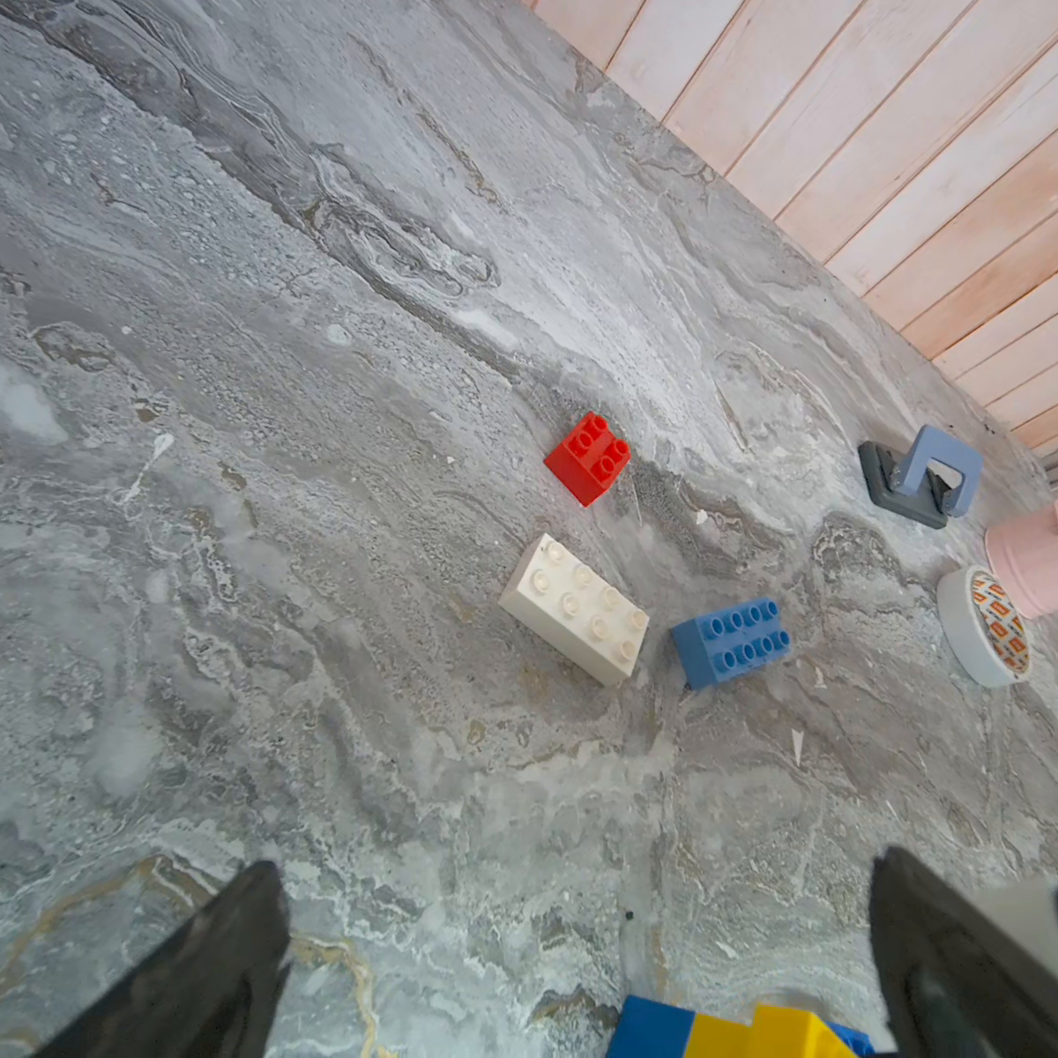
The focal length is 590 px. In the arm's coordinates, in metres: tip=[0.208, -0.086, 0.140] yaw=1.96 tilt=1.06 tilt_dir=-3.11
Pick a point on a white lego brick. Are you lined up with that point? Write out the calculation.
White lego brick: at (555, 597)
Where the gripper would land if lowered vertically: (362, 879)
Offset right in the image ≈ 0.059 m
Offset up in the image ≈ 0.099 m
Image right, in the arm's axes = (cos(yaw), sin(yaw)) = (cos(1.96), sin(1.96)) = (-0.379, 0.925)
Image up, in the arm's axes = (-sin(yaw), cos(yaw)) = (-0.925, -0.379)
Move = offset right × image right + offset up × image up = 0.059 × (-0.379, 0.925) + 0.099 × (-0.925, -0.379) = (-0.114, 0.017) m
Target = tip + move = (0.208, -0.086) + (-0.114, 0.017) = (0.094, -0.069) m
Distance to move = √((-0.114)² + 0.017²) = 0.115 m
Lined up (within 0.02 m)? 0.115 ≥ 0.02, so no
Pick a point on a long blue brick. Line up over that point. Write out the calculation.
Long blue brick: at (732, 641)
Where the gripper would land if lowered vertically: (362, 879)
Offset right in the image ≈ 0.163 m
Offset up in the image ≈ 0.100 m
Image right, in the arm's axes = (cos(yaw), sin(yaw)) = (cos(1.96), sin(1.96)) = (-0.379, 0.925)
Image up, in the arm's axes = (-sin(yaw), cos(yaw)) = (-0.925, -0.379)
Move = offset right × image right + offset up × image up = 0.163 × (-0.379, 0.925) + 0.100 × (-0.925, -0.379) = (-0.154, 0.113) m
Target = tip + move = (0.208, -0.086) + (-0.154, 0.113) = (0.054, 0.027) m
Distance to move = √((-0.154)² + 0.113²) = 0.191 m
Lined up before moving (within 0.02 m)? 0.191 ≥ 0.02, so no
